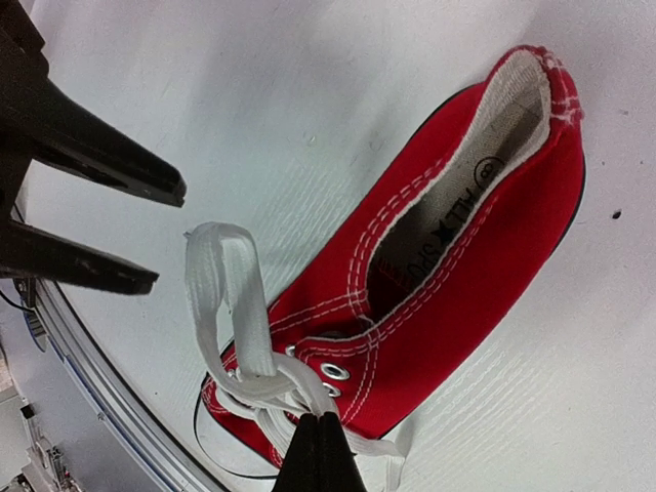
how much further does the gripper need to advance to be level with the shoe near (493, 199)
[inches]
0.7
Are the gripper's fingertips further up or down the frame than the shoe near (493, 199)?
down
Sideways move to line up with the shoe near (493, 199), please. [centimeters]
right 4.2
